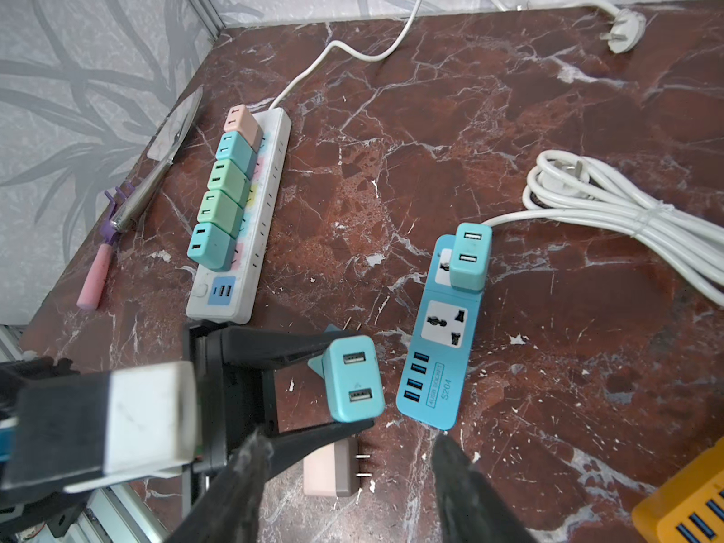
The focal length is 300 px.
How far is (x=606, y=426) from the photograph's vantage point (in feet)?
0.80

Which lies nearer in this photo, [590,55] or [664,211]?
[664,211]

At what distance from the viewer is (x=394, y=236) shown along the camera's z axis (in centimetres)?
35.4

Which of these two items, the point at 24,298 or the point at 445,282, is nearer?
the point at 445,282

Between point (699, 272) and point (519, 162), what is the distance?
170mm

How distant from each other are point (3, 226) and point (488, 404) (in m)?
0.80

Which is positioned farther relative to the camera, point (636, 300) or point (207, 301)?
point (207, 301)

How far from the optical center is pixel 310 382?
0.32m

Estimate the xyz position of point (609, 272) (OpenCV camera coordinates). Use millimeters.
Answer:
(216, 1, 280)

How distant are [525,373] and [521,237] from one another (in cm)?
12.2

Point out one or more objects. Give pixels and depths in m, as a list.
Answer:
- blue power strip (439, 375): 0.260 m
- white power strip (273, 188): 0.419 m
- loose pale pink plug (328, 473): 0.260 m
- red marble tabletop (533, 117): 0.357 m

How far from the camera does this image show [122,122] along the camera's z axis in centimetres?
61.0

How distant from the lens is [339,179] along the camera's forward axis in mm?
408

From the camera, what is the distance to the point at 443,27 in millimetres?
452

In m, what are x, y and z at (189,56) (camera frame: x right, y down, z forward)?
(-0.400, -0.462, 0.687)

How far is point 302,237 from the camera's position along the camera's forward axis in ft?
1.29

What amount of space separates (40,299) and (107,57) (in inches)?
18.21

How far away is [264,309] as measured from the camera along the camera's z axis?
371 millimetres
